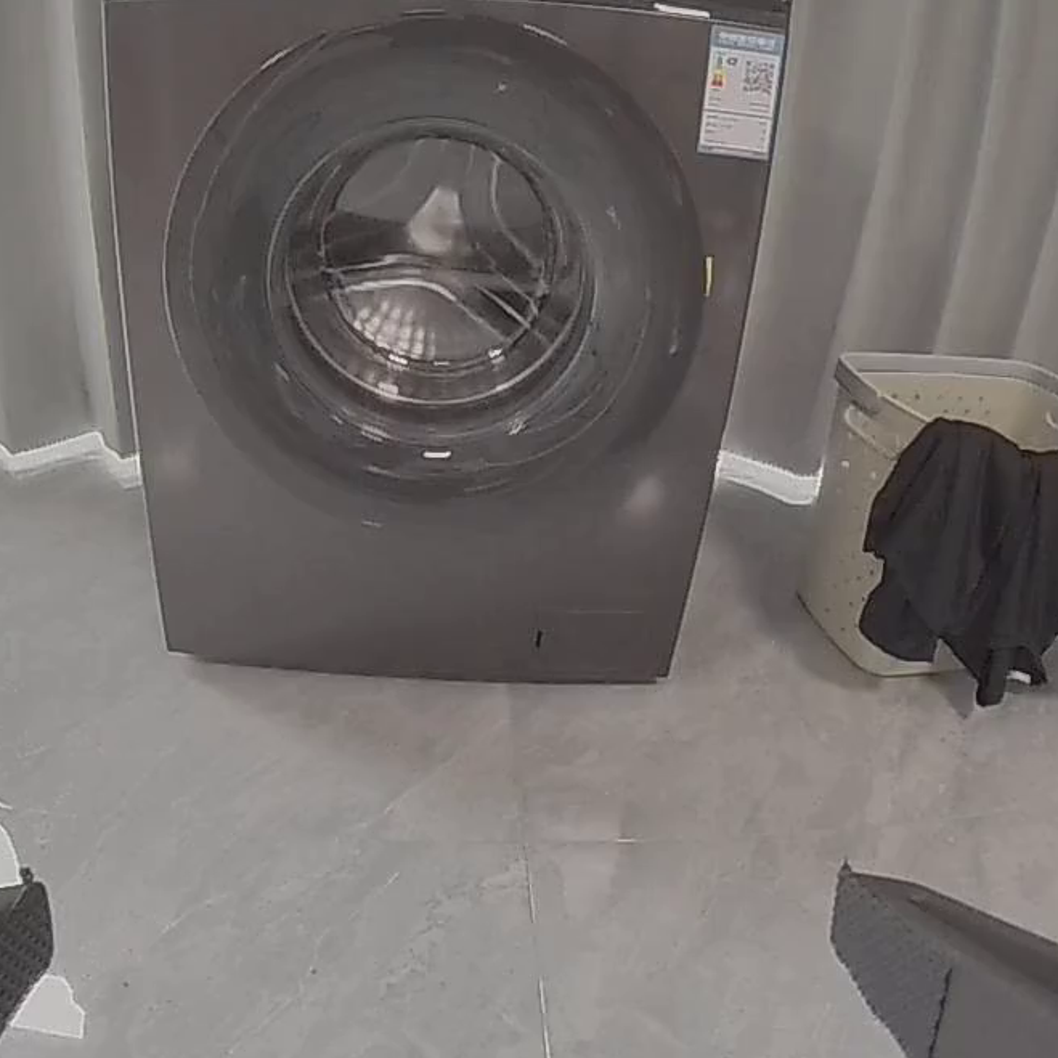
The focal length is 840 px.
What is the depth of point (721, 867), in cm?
73.2
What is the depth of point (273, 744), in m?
0.865
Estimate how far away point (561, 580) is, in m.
0.886
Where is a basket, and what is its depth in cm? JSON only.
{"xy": [976, 392], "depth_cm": 106.2}
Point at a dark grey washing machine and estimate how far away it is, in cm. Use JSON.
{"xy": [442, 118], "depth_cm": 68.1}
